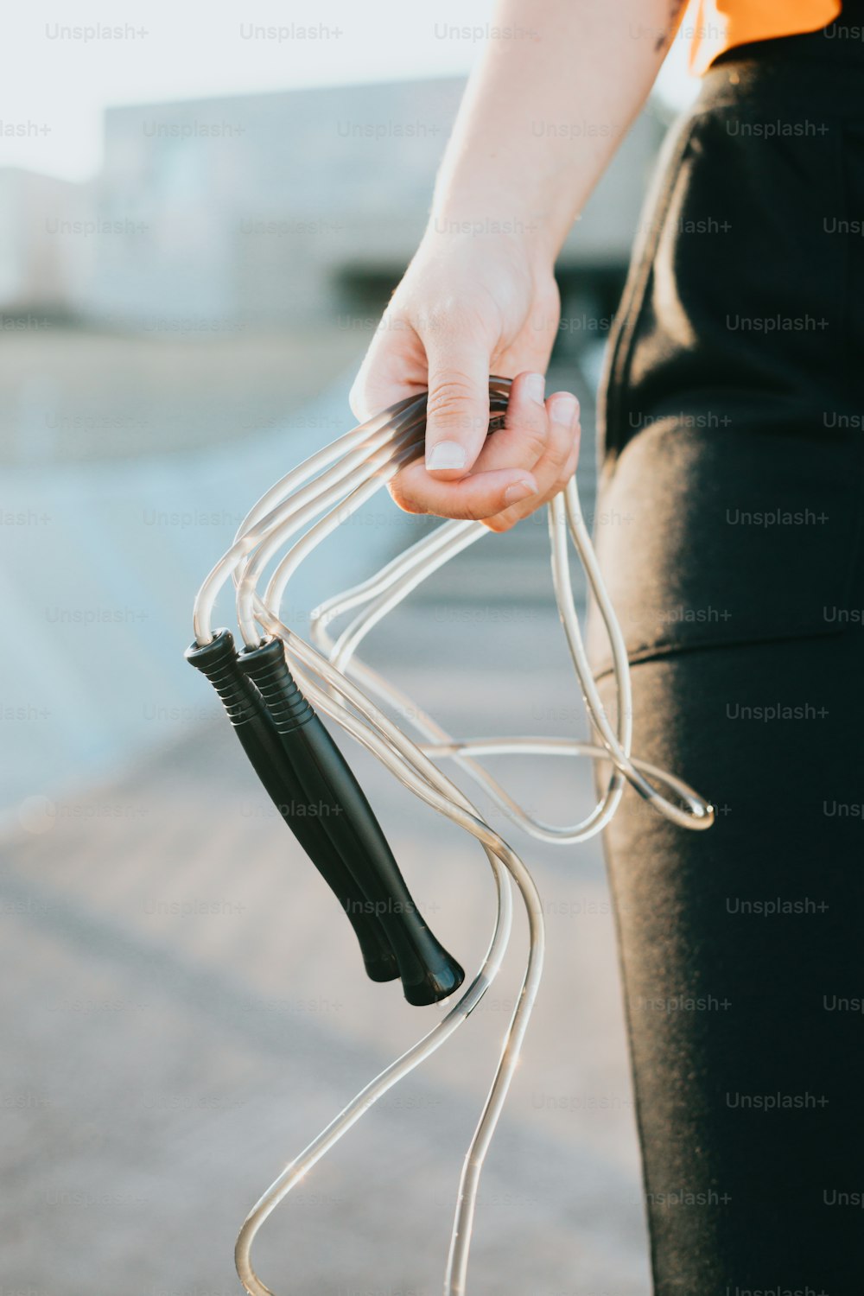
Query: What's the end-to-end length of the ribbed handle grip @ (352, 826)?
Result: 5.3 inches
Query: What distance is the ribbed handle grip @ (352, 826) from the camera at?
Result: 20.8 inches
